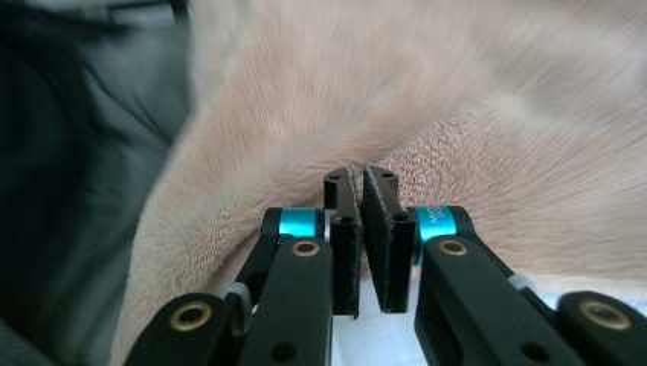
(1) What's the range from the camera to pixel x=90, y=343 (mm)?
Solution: 190 mm
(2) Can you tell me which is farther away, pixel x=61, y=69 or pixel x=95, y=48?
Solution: Pixel x=95, y=48
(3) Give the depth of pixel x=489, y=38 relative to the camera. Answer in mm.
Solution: 209 mm
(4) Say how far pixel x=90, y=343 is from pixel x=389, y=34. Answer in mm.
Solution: 259 mm
